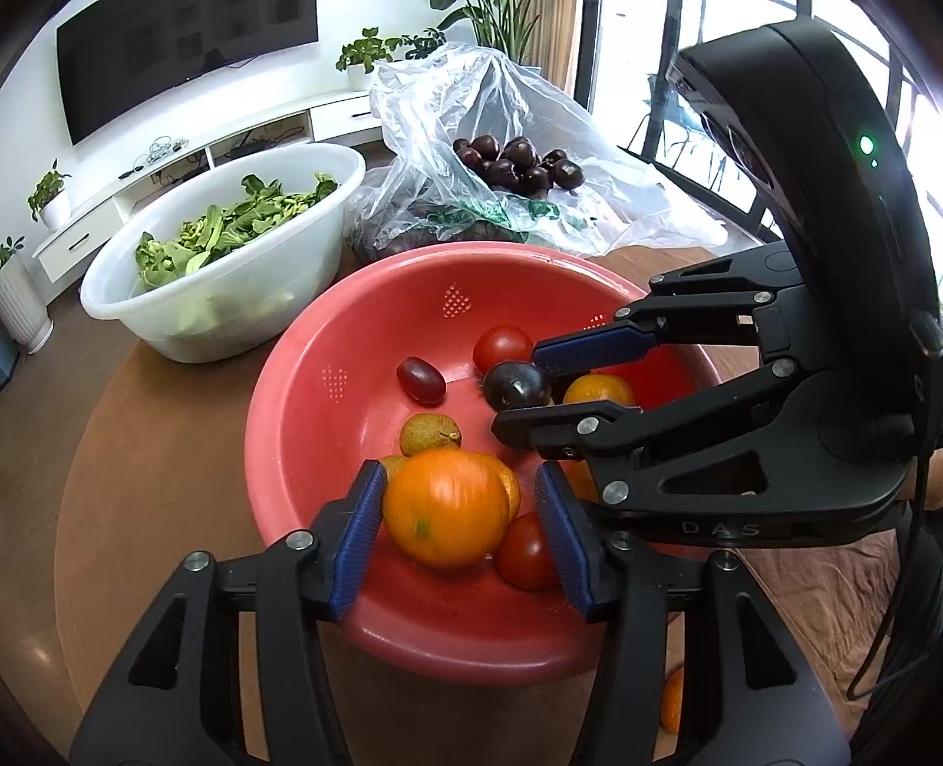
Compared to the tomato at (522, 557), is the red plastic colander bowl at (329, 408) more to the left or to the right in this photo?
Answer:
left
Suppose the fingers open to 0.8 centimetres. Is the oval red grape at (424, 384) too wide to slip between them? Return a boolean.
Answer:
true
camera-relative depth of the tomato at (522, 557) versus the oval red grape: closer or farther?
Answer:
closer
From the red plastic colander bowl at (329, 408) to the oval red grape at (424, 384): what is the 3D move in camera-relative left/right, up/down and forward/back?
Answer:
right 3.9 centimetres, up 1.0 centimetres, forward 2.9 centimetres
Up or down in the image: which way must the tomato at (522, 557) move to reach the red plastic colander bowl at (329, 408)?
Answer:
up
